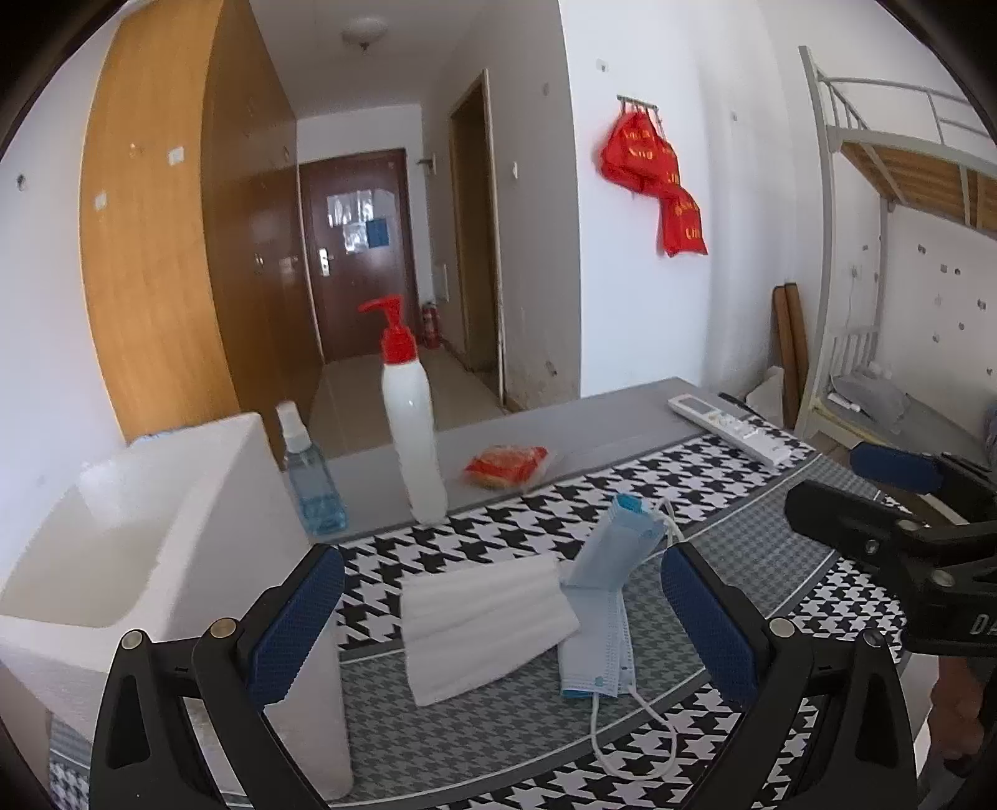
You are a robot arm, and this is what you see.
Where along the depth axis is the houndstooth tablecloth at (782, 480), counting from the camera? Tell me briefly. 0.349 m or so.
Which is further into the scene, the remote control at (729, 427) or the blue spray bottle at (312, 480)? Answer in a sentence. It would be the remote control.
the depth at the red snack packet at (505, 465)? Tell me briefly. Maybe 0.383 m.
Q: distance between the houndstooth tablecloth at (782, 480) and the white pump bottle at (412, 430)? Answer in a sentence. That's roughly 0.397 m.
